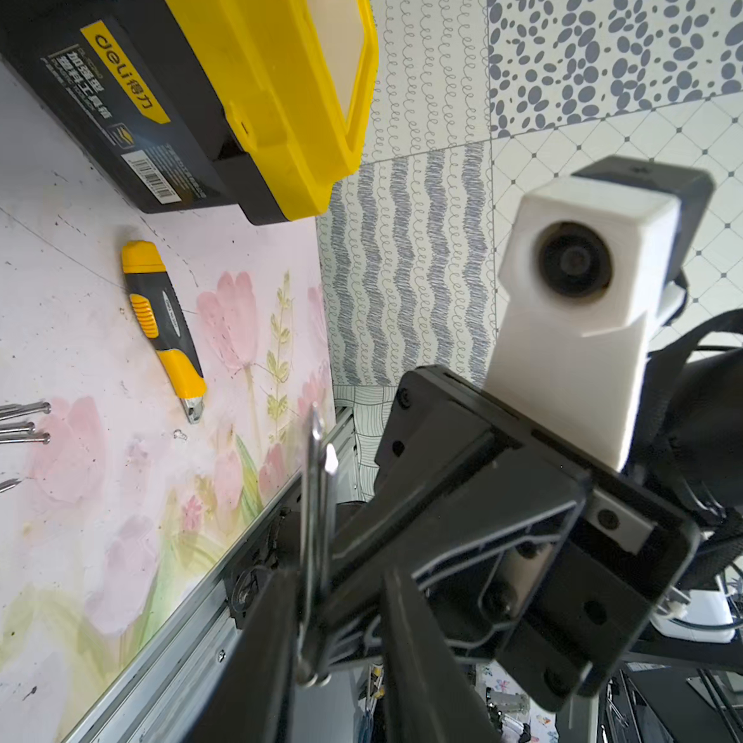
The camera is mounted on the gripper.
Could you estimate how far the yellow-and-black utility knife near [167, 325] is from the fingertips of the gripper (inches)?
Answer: about 11.3 inches
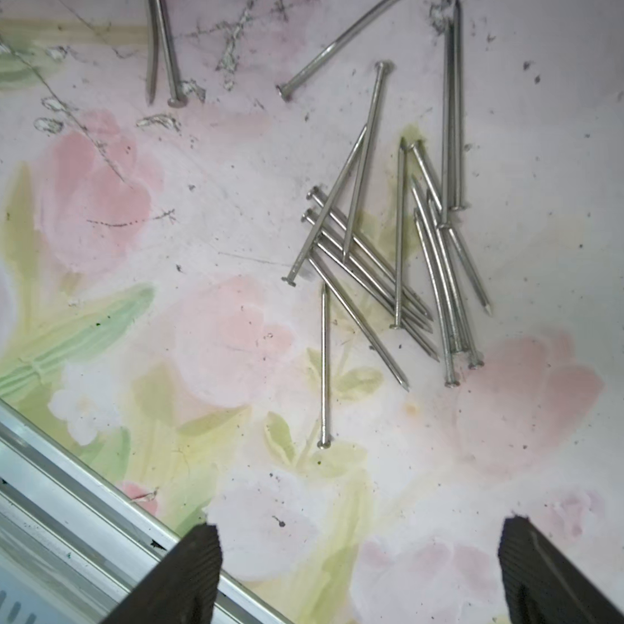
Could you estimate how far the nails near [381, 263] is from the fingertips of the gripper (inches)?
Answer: about 4.2 inches
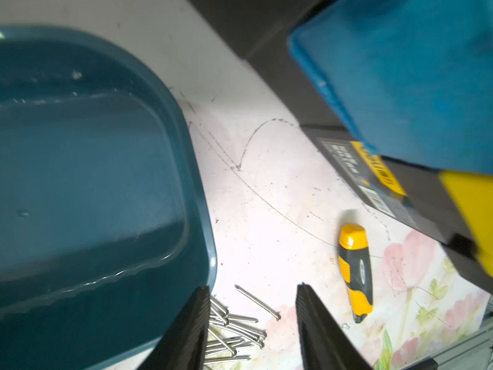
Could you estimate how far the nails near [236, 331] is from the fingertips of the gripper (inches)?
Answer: about 6.9 inches
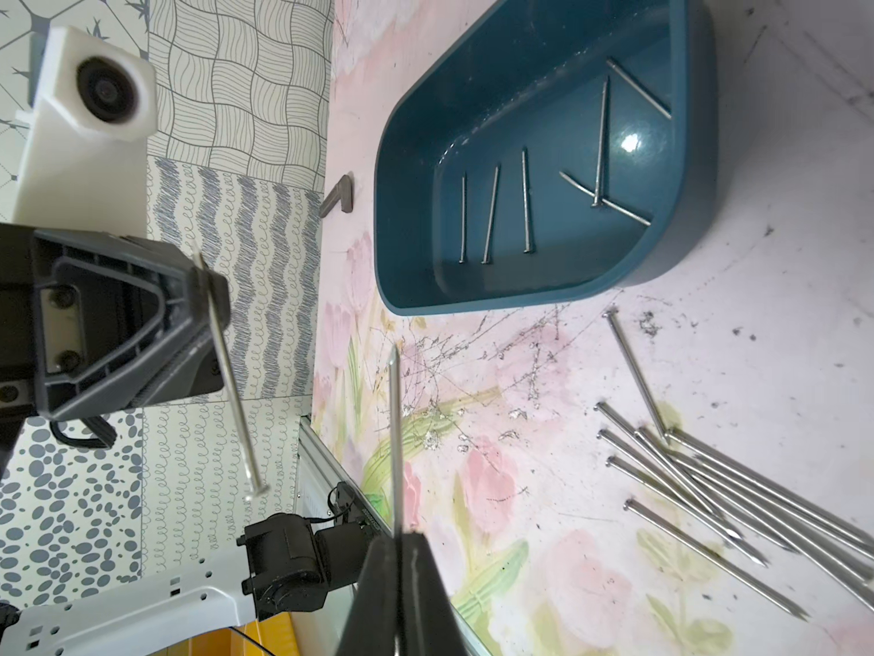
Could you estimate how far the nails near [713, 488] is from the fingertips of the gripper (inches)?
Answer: about 7.1 inches
